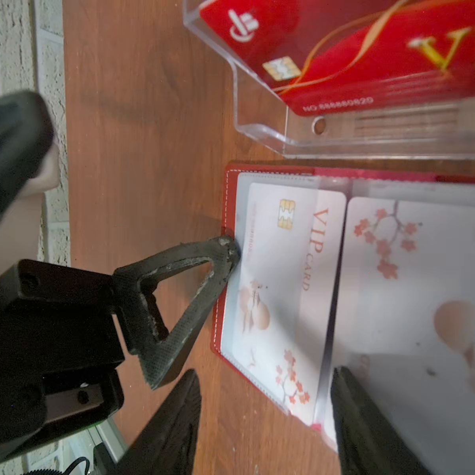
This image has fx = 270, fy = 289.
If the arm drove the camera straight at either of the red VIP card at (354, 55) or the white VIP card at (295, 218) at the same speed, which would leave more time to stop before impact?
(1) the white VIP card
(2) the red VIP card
1
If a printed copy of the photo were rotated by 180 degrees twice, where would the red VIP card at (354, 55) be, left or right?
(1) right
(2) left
1
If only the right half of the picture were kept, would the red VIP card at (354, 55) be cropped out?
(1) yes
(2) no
2
